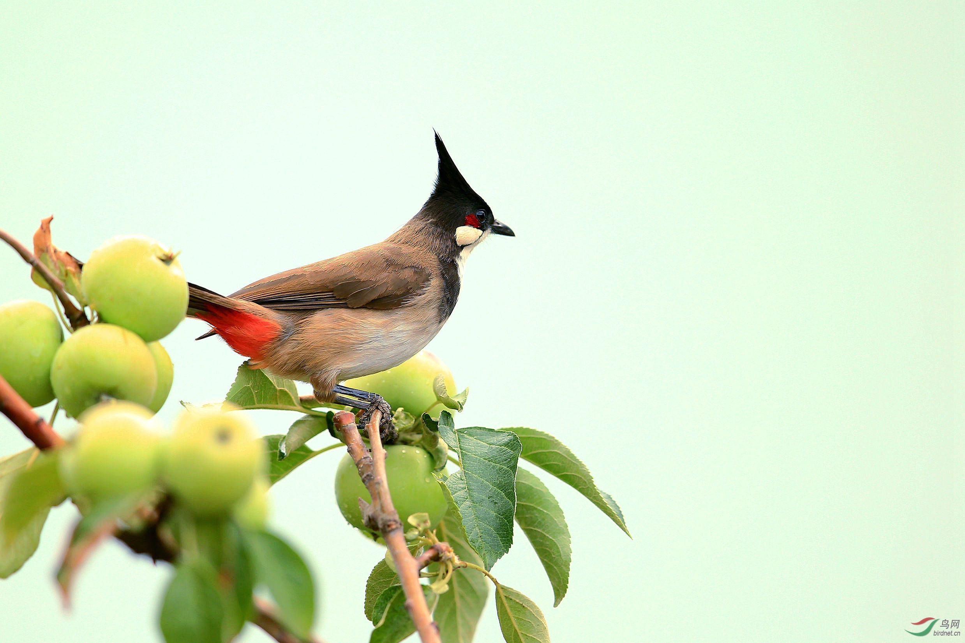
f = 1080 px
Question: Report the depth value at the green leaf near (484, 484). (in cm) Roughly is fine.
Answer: Approximately 42 cm.

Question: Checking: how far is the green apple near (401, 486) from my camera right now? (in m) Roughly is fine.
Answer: I'd estimate 0.45 m.

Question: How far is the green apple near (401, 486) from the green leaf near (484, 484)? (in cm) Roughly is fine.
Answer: Roughly 5 cm.

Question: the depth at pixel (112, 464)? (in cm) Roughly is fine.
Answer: Looks like 29 cm.

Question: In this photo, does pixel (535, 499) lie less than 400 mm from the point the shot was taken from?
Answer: no

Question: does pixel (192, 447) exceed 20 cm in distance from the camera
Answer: yes

